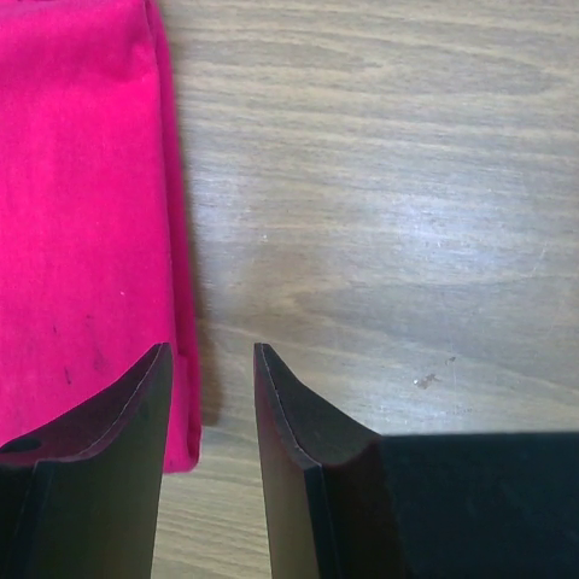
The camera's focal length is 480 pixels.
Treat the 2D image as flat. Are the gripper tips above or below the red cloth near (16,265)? below
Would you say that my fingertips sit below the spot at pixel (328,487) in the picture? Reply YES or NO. NO
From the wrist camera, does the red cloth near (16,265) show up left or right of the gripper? left
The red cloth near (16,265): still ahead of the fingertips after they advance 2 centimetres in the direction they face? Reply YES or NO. YES
